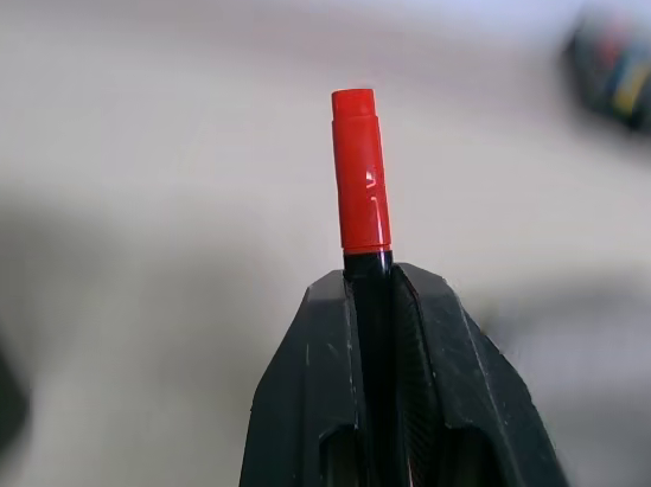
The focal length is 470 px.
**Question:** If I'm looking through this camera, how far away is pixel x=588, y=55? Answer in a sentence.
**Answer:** In this image, the depth of pixel x=588, y=55 is roughly 462 millimetres.

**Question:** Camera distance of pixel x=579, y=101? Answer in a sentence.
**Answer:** The z-distance from the camera to pixel x=579, y=101 is 434 millimetres.

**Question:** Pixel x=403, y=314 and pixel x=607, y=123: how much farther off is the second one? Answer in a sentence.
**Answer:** The front-to-back separation from pixel x=403, y=314 back to pixel x=607, y=123 is 343 millimetres.

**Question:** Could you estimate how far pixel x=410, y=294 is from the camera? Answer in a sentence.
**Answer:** Pixel x=410, y=294 is at a depth of 81 millimetres.

